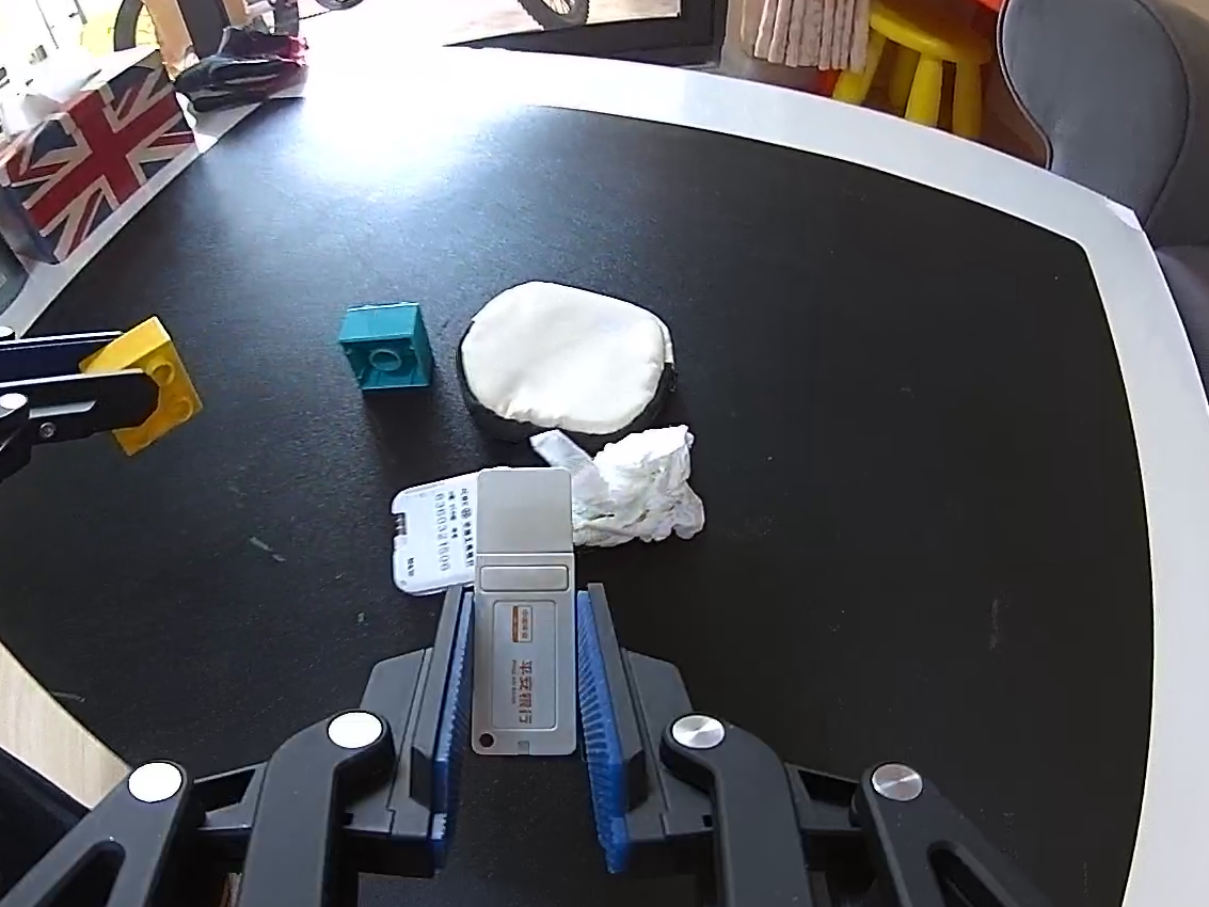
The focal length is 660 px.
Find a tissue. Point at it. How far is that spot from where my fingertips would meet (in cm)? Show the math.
Where the fingertips would meet: pixel (523, 628), depth ≈ 12.9 cm
Tissue: pixel (635, 489), depth ≈ 20.3 cm
Forward = object depth − fingertip depth = 20.3 − 12.9 = 7.4 cm
Right of the fingertips ≈ 3.6 cm
Down from the fingertips ≈ -2.3 cm
Straight-line distance = √(forward² + right² + down²) = √(7.4² + 3.6² + (-2.3)²) = 8.5 cm
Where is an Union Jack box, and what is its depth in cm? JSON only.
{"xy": [53, 180], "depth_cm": 35.7}
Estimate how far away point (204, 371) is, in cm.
29.8
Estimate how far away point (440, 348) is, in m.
0.29
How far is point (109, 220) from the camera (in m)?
0.41
